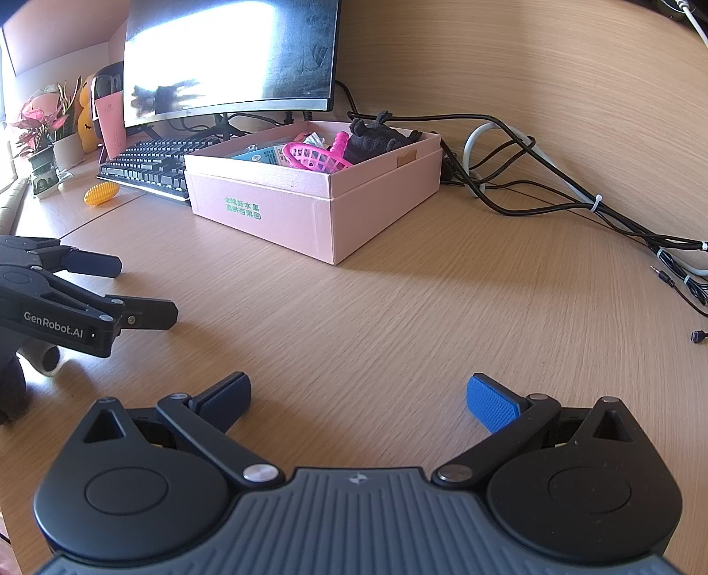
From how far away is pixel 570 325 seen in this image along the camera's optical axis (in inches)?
7.76

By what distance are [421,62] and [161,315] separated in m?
0.43

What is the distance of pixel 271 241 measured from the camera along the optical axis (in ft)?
0.88

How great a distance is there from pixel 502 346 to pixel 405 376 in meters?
0.06

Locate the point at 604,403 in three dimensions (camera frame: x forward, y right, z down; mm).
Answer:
(74, 72, 29)

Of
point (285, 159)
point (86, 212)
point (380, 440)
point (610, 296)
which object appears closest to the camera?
point (380, 440)

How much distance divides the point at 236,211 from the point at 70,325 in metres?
0.18

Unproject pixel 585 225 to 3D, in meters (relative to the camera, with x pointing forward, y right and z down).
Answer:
(0.324, 0.274, -0.092)

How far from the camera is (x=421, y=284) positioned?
23.1 cm

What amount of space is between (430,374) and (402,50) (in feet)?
1.42

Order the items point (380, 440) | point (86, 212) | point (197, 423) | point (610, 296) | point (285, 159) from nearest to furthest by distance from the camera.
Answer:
1. point (197, 423)
2. point (380, 440)
3. point (610, 296)
4. point (285, 159)
5. point (86, 212)

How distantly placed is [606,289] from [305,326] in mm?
251

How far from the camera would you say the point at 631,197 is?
28.5 cm

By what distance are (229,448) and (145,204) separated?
43.1 centimetres

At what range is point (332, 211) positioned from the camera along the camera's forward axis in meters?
0.22

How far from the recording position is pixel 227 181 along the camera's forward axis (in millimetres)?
253

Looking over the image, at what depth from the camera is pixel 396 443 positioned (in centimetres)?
13.9

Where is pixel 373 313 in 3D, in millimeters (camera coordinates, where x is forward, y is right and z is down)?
(206, 10, 6)

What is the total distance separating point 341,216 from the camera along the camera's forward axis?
0.23 metres

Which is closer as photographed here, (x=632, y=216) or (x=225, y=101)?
(x=632, y=216)

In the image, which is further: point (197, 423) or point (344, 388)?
point (344, 388)

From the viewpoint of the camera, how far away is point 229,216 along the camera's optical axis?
28.3 cm

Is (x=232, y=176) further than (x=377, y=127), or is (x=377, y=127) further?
(x=377, y=127)
